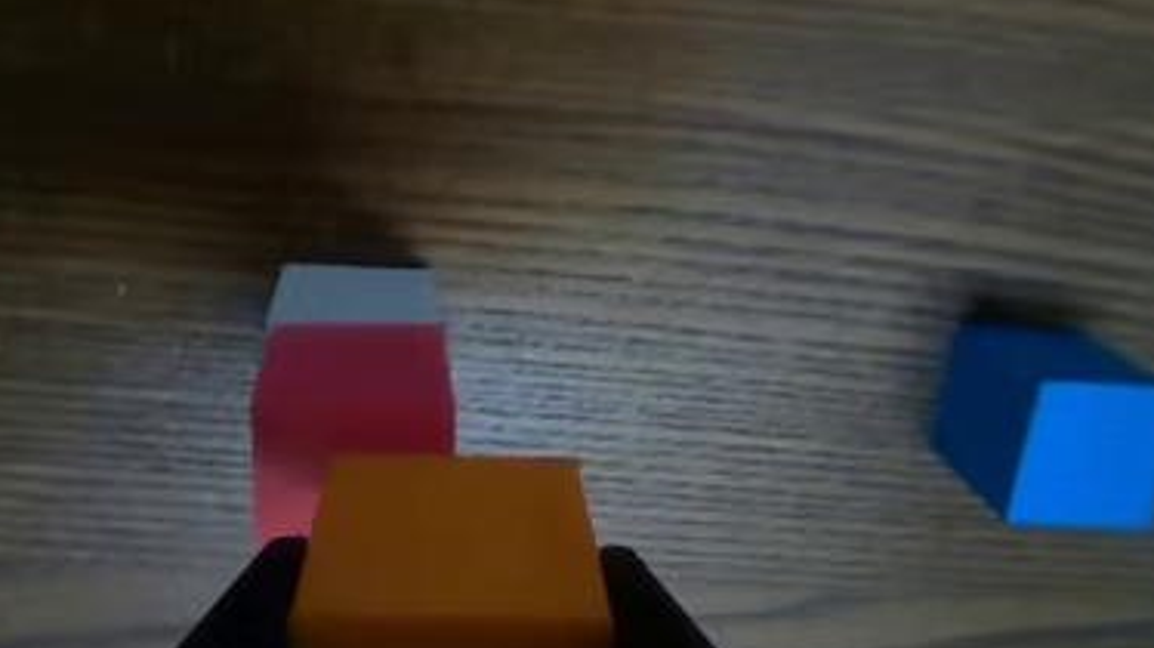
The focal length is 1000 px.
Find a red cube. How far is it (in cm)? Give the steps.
Pixel: (353, 405)
Edge pixels: (254, 433), (452, 433)
Span in pixels = 452 - 254 = 198 px
True span ~ 2.5 cm
Depth = focal length * true span / span in pixels = 1000 * 2.5 / 198 = 12.6 cm
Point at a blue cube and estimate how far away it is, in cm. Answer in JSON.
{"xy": [1056, 424], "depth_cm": 16.1}
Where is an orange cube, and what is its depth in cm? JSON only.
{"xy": [452, 603], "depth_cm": 8.2}
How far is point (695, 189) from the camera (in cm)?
17.4
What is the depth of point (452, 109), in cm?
16.8
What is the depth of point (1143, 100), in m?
0.17
